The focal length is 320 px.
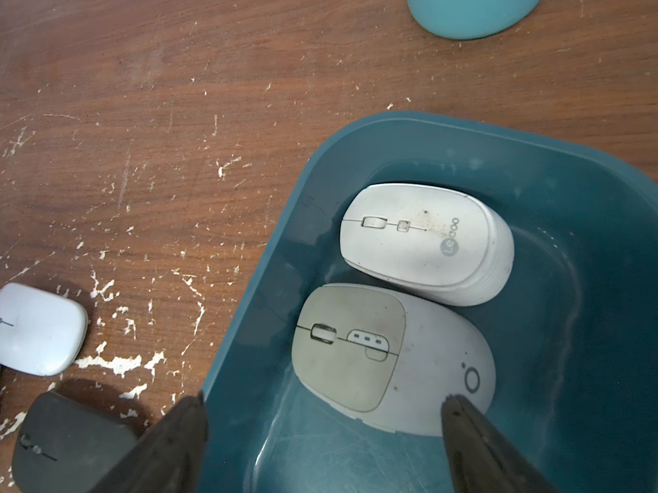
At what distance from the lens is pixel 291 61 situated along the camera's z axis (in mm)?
278

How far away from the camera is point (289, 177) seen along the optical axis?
0.25 meters

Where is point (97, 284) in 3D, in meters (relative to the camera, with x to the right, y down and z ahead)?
(-0.197, 0.030, 0.266)

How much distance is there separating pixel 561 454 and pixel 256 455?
0.16 metres

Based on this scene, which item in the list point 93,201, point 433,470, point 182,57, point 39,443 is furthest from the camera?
point 182,57

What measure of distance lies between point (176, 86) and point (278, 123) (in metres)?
0.13

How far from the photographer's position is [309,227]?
0.18 meters

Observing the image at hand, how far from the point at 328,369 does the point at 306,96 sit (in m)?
0.20

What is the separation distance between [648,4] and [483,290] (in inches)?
8.50

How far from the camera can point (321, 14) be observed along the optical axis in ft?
0.94

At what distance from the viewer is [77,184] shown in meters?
0.31

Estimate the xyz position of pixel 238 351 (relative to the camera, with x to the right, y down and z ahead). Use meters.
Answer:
(-0.044, 0.047, 0.157)

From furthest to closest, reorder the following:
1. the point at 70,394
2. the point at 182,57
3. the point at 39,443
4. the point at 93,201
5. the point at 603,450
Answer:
1. the point at 182,57
2. the point at 93,201
3. the point at 70,394
4. the point at 39,443
5. the point at 603,450

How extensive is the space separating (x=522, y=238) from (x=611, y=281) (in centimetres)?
4.3

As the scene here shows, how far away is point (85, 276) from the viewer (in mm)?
272

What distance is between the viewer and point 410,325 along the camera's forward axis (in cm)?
16.1

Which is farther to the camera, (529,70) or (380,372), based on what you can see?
(529,70)

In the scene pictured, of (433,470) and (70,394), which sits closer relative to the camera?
(433,470)

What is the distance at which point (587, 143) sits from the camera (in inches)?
7.82

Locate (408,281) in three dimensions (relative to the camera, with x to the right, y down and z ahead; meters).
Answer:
(0.043, 0.017, 0.176)

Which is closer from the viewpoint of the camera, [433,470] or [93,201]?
[433,470]

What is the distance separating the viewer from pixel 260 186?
25.1 centimetres

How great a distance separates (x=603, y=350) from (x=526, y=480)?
122 mm
